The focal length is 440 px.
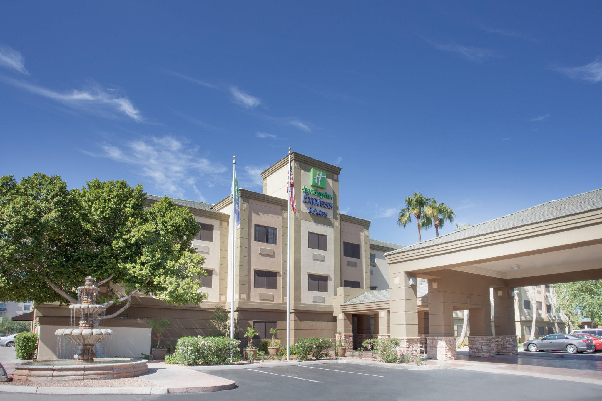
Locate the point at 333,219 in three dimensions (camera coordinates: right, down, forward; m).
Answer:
(2.65, 1.51, 35.53)

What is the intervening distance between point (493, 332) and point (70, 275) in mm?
44449

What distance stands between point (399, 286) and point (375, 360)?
4.28 m

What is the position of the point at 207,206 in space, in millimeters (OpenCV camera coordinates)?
(-7755, 464, 36250)

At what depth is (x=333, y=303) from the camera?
33.8 meters

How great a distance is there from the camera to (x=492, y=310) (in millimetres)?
55031

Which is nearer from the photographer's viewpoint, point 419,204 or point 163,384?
point 163,384

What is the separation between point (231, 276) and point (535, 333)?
4399 cm

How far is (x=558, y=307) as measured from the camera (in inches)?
2185

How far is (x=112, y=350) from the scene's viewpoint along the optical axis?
961 inches

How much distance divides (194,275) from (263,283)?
6.95 m

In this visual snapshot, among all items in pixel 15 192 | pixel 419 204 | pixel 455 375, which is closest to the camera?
pixel 455 375

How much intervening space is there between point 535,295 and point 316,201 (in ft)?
108

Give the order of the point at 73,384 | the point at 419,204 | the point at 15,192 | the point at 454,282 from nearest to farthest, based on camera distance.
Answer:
the point at 73,384 → the point at 15,192 → the point at 454,282 → the point at 419,204

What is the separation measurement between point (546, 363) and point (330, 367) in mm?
11688

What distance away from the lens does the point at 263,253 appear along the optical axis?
31531mm

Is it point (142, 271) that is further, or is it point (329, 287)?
point (329, 287)

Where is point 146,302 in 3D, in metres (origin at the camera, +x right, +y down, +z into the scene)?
(-9.68, 6.40, 27.30)

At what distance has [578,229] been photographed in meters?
16.1

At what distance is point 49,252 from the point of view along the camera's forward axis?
2172 centimetres

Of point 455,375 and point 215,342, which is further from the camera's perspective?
point 215,342

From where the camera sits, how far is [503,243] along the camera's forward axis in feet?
60.4

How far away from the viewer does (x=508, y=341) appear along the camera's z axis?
28500 millimetres
